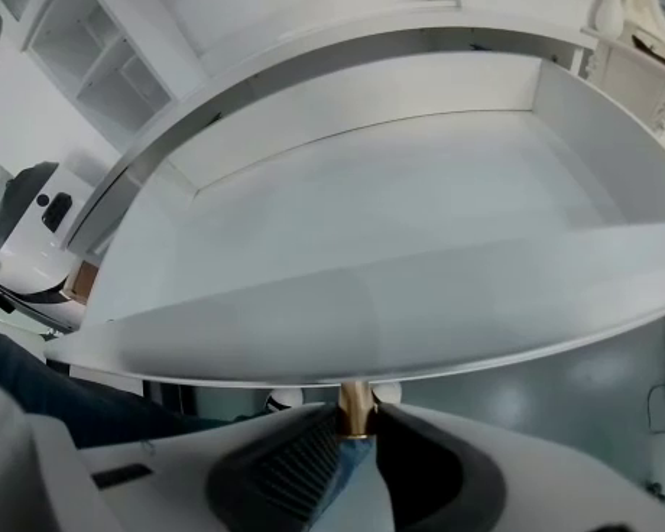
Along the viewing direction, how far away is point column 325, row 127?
265 millimetres
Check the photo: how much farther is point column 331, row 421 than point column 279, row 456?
33 millimetres
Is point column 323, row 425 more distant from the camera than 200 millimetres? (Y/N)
N
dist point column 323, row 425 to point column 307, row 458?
17 millimetres
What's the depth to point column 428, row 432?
63 millimetres
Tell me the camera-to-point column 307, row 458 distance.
68 millimetres
